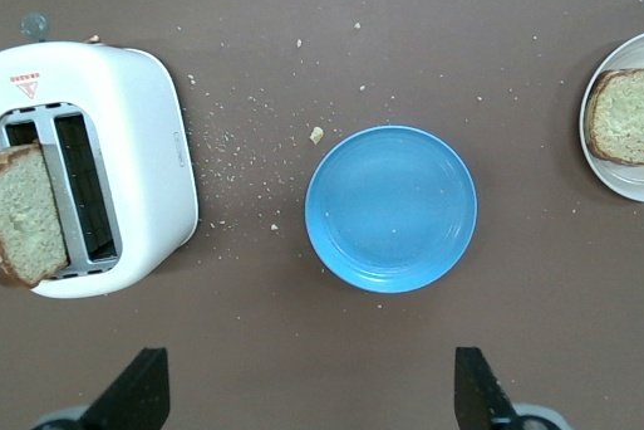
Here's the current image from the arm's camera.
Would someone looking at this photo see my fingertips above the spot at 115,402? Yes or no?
Yes.
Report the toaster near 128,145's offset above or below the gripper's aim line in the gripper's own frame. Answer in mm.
64 mm up.
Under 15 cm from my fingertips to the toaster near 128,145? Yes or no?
No.
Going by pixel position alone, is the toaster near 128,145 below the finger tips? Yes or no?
No.
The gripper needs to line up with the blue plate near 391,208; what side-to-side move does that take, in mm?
65 mm to the right.
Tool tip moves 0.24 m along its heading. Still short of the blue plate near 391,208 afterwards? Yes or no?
Yes.
